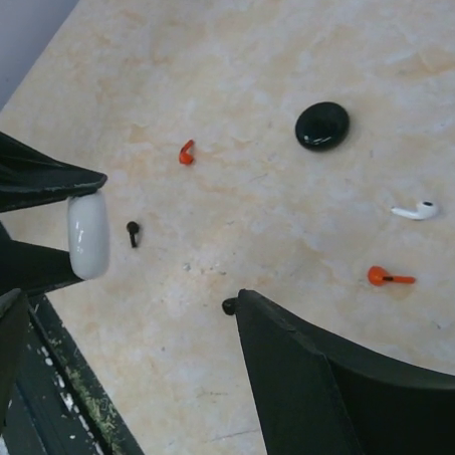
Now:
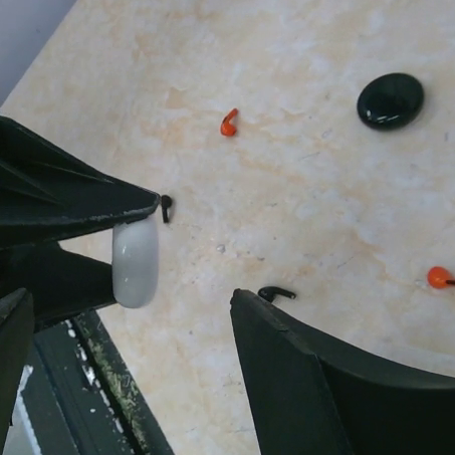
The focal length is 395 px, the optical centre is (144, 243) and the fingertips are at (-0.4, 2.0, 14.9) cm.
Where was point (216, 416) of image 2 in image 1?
[191, 427]
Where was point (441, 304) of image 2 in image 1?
[382, 299]
